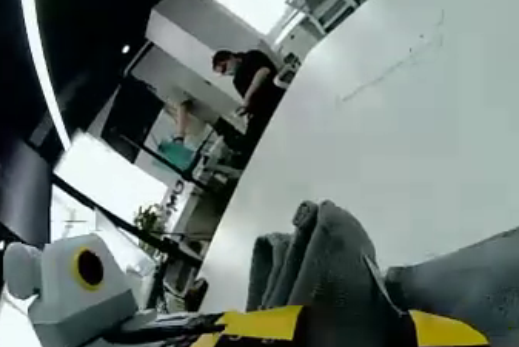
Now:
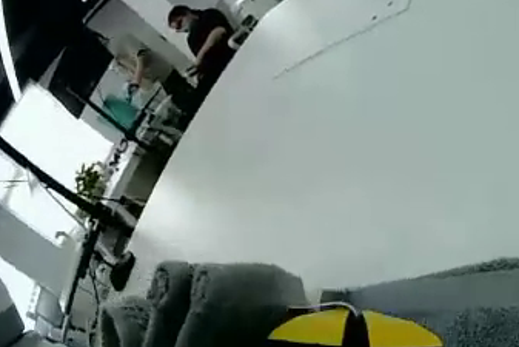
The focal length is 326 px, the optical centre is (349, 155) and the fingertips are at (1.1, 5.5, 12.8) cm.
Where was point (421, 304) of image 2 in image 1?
[461, 266]
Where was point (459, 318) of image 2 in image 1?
[488, 272]
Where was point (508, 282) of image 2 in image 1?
out of view
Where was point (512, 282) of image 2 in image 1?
out of view
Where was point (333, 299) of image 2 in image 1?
[396, 274]
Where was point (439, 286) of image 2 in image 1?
[474, 252]
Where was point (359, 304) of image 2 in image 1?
[415, 279]
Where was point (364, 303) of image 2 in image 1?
[419, 276]
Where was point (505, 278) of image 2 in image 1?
out of view
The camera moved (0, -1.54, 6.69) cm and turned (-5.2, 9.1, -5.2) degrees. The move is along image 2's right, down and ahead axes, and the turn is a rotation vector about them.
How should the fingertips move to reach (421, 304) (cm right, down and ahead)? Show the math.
In image 1: (461, 266)
Lens distortion: large, but it has little effect on this depth
Corrected for the turn = (461, 266) rotated by (5.2, -9.1, 5.2) degrees = (395, 237)
Parallax in y = 237 − 304 = -67 px
Pixels from centre = 237 − 155 = 82 px
Depth = (focal length × move down − pixels from centre × move ahead) ÷ parallax = (326 × (-1.54) − 82 × 6.69) ÷ (-67) = (-502.04 − 548.58) ÷ (-67) = -1050.62 ÷ (-67) = 15.7 cm
Right of the camera ≈ 3.8 cm
Down from the camera ≈ 7.9 cm
Offset = (right, down, depth) − fingertips = (3.8, 7.9, 15.7) − (1.1, 5.5, 12.8) = (2.7, 2.4, 2.9) cm
Is that point where the fingertips would close? no
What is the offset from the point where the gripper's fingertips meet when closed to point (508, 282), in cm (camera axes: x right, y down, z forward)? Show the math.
In image 1: out of view, so can't triangulate
Depth ≈ 13.6 cm
Right of the camera ≈ 7.8 cm
Down from the camera ≈ 6.2 cm
Offset = (right, down, depth) − fingertips = (7.8, 6.2, 13.6) − (1.1, 5.5, 12.8) = (6.7, 0.7, 0.8) cm
Is that point where the fingertips would close? no
